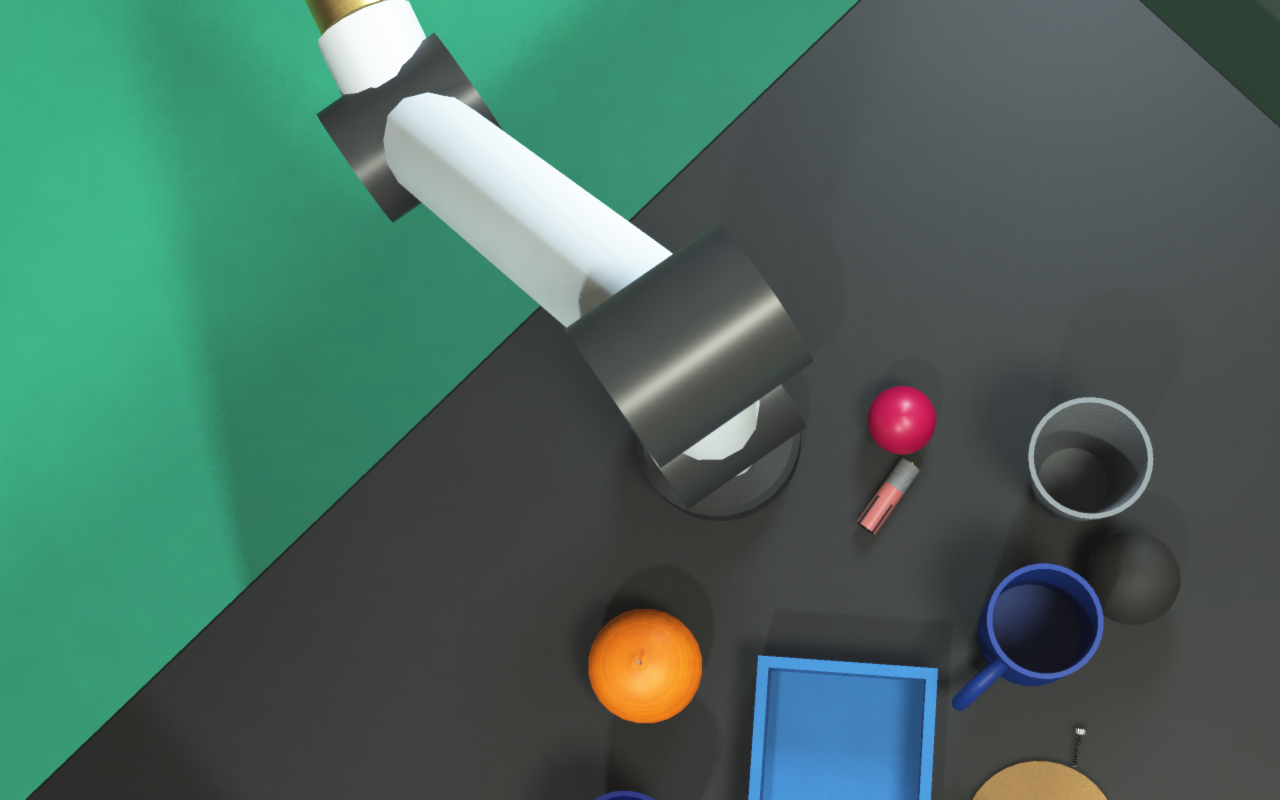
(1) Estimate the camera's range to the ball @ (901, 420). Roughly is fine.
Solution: The photo places the ball @ (901, 420) at a depth of 1.3 metres.
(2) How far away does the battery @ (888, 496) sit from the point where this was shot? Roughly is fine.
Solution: The distance between the lens and the battery @ (888, 496) is 1.3 metres.
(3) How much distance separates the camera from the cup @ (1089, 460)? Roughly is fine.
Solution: The cup @ (1089, 460) is at a depth of 1.3 metres.
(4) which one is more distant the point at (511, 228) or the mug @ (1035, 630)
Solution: Of the point at (511, 228) and the mug @ (1035, 630), the one farther from the camera is the mug @ (1035, 630).
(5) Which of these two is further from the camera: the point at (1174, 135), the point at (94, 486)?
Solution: Between the point at (1174, 135) and the point at (94, 486), the more distant from the lens is the point at (94, 486).
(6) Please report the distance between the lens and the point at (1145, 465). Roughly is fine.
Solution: The camera depth at the point at (1145, 465) is 1.2 metres.
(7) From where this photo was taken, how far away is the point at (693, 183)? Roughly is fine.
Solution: From the viewpoint of this photo, the point at (693, 183) is 1.4 metres away.
